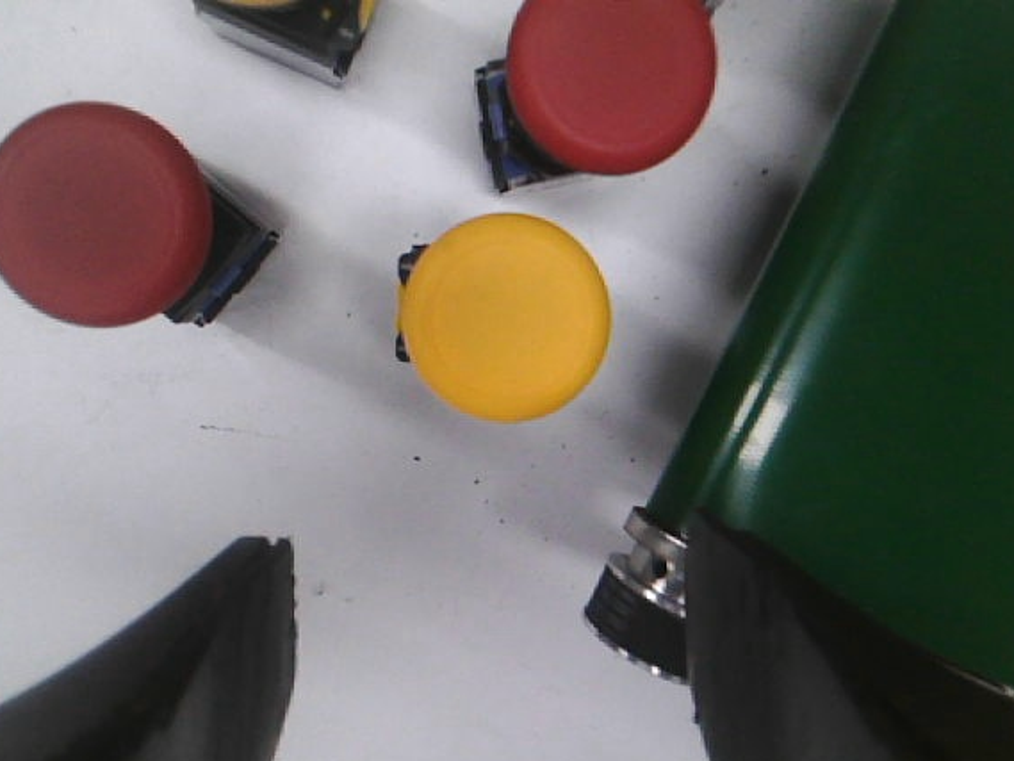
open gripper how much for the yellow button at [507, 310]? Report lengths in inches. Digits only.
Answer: 1.5
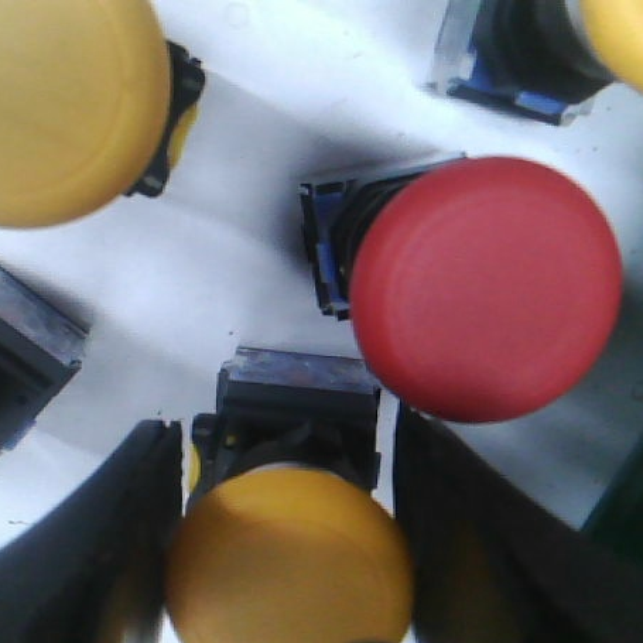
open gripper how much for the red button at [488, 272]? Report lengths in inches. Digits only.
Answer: 1.5
